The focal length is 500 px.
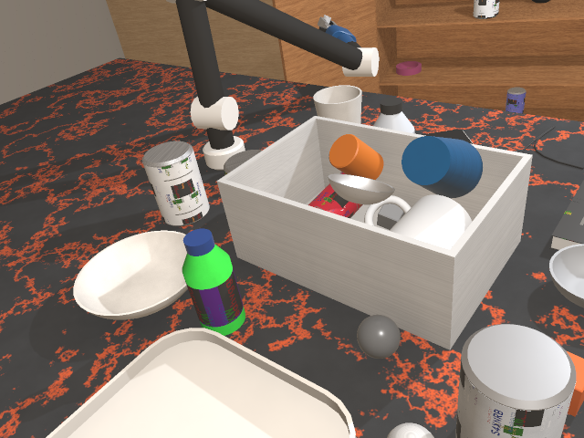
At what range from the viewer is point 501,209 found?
50.7cm

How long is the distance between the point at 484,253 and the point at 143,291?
1.341 ft

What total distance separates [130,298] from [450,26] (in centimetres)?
181.4

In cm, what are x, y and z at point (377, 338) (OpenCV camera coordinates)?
(8.2, 11.4, 47.6)

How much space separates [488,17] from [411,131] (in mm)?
1239

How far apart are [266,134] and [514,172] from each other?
0.550 m

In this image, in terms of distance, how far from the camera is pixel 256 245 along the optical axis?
0.623 m

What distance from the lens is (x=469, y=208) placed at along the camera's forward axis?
628mm

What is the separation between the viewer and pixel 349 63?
987 mm

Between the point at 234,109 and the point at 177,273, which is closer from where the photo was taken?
the point at 177,273

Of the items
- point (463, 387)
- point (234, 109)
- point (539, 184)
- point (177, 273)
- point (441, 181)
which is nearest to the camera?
point (463, 387)

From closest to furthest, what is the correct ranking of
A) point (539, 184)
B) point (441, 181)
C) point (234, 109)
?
point (441, 181) → point (539, 184) → point (234, 109)

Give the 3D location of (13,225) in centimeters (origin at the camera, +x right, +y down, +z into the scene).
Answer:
(-46.4, 1.1, 83.0)

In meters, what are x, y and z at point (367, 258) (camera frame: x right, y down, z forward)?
(0.076, 0.040, 0.503)

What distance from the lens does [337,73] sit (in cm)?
177.9

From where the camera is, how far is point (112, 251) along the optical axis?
2.202 feet

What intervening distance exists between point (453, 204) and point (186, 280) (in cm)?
30.8

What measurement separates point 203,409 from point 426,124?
2.143 feet

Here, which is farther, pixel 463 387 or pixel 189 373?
pixel 189 373

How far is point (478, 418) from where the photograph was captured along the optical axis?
1.158 ft

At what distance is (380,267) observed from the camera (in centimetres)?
49.8

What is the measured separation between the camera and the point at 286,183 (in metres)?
0.699
